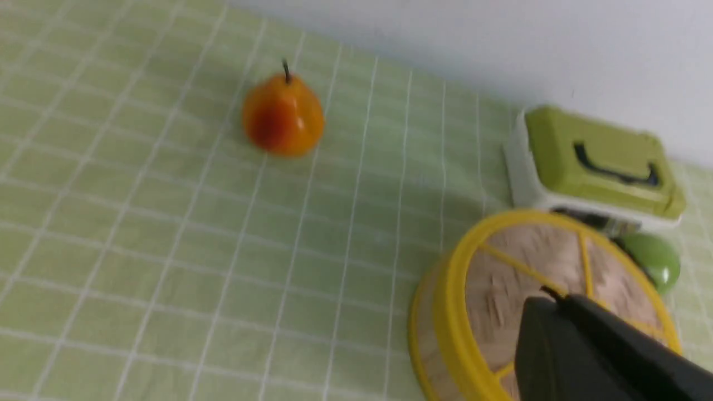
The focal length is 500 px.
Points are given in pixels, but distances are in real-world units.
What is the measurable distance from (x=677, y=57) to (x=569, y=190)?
279 mm

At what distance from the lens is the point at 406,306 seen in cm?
45.8

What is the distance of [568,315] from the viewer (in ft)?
0.342

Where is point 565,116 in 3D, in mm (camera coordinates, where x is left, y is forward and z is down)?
(-228, 557, -100)

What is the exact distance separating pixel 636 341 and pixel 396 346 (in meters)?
0.354

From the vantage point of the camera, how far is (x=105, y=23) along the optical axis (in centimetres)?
53.0

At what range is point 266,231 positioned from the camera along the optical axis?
0.452 metres

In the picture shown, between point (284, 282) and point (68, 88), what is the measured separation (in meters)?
0.273

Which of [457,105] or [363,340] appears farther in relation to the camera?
[457,105]

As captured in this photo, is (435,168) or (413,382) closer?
(413,382)

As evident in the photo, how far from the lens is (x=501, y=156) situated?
0.622 meters

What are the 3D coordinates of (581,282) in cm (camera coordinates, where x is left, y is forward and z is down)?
(-18.6, 42.4, 6.4)

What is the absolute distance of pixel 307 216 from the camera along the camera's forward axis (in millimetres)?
476

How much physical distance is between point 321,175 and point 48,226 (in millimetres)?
239

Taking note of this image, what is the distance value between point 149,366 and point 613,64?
0.632 meters

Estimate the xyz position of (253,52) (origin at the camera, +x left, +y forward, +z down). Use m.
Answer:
(0.121, 0.577, -0.177)

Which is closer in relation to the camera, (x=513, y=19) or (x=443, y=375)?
(x=443, y=375)

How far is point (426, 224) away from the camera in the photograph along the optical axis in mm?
520

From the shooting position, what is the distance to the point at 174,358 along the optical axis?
369 millimetres

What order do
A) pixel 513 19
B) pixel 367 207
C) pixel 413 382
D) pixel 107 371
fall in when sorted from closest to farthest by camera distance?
1. pixel 107 371
2. pixel 413 382
3. pixel 367 207
4. pixel 513 19

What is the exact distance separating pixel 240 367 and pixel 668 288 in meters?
0.420

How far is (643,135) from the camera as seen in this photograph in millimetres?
591

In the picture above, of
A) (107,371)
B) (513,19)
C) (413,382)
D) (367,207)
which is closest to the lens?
(107,371)
